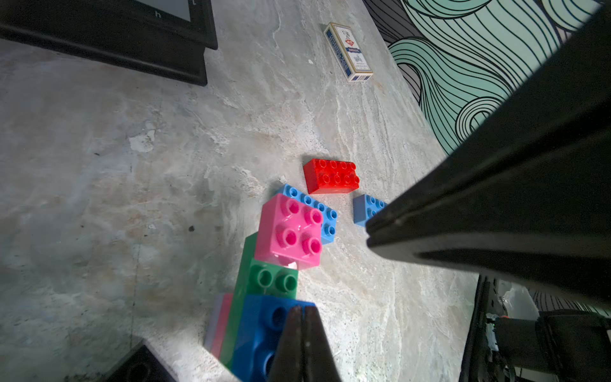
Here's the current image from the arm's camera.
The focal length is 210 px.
The true width of the pink square brick seen at <289, 245> is 3 cm.
From the pink square brick seen at <289, 245> to the green brick seen at <262, 277> it is 2 cm.
The range from the camera to the pink square brick seen at <289, 245> is 10 cm.
